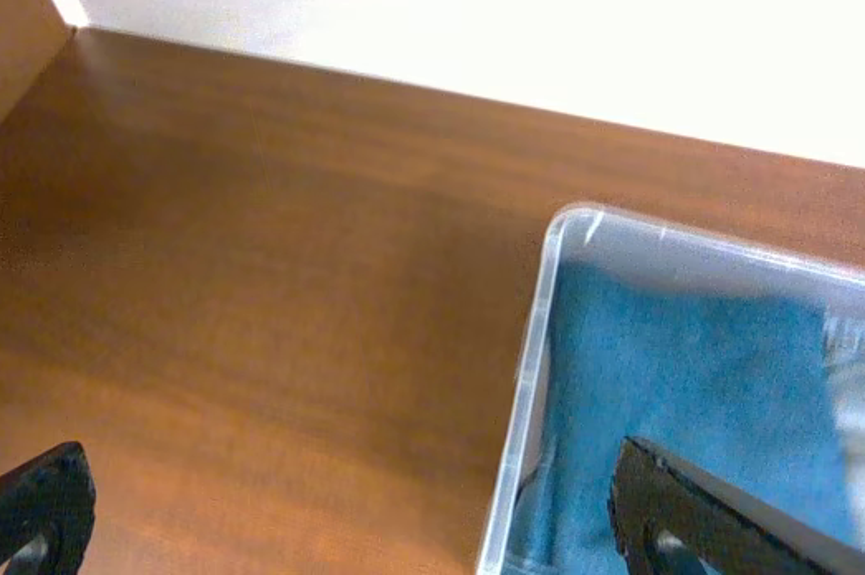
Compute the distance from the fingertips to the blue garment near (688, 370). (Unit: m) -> 0.319 metres
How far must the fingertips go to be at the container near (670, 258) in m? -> 0.373 metres
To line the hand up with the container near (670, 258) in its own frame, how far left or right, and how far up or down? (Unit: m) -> right by 0.227 metres / down by 0.084 metres
